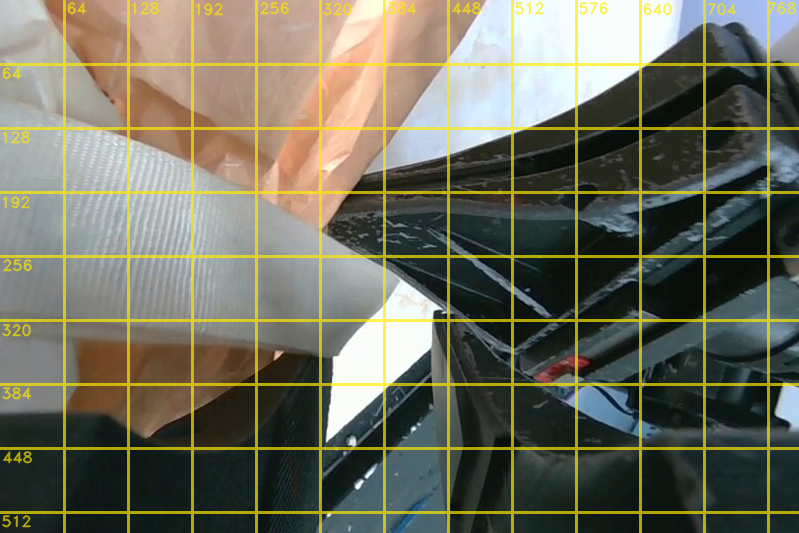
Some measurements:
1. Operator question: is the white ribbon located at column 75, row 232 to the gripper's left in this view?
Yep
